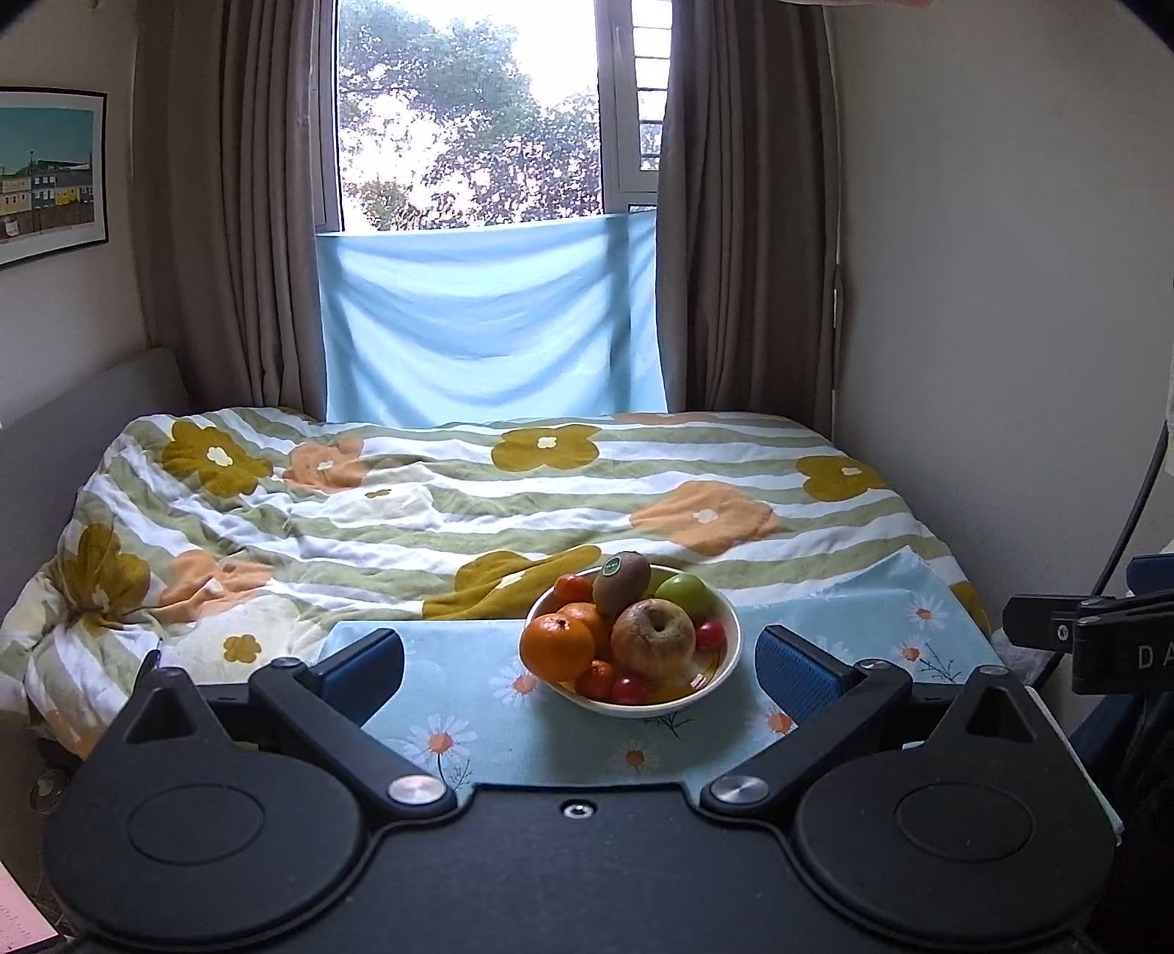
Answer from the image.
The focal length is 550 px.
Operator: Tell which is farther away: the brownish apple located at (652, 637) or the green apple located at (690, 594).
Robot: green apple
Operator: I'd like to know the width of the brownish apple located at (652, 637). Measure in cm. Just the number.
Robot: 7.0
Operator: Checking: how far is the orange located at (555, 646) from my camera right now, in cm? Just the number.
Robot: 41.5
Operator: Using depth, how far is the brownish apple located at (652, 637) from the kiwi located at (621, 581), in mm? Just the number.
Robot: 63
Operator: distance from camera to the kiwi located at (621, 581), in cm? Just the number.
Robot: 47.4
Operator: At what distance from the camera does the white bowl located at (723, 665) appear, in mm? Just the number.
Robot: 444
